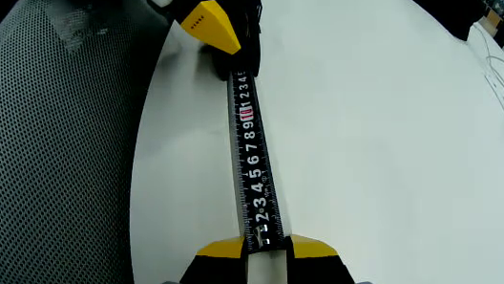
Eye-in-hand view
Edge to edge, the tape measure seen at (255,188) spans 1 inch.
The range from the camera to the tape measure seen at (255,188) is 5 inches.
